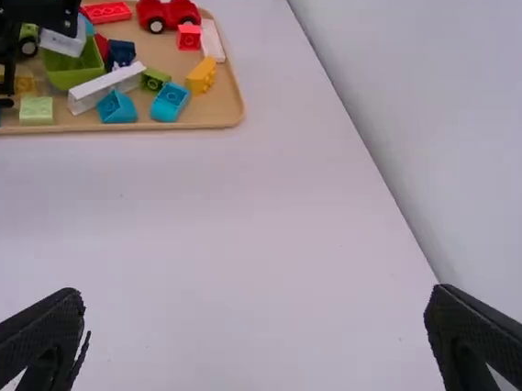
- Would the horizontal pixel coordinate of the centre be smaller than that of the green block located at x=155, y=79?
= no
- If this photo were mirrored horizontally, on which side of the gripper would the green block located at x=155, y=79 appear, left or right?
= right
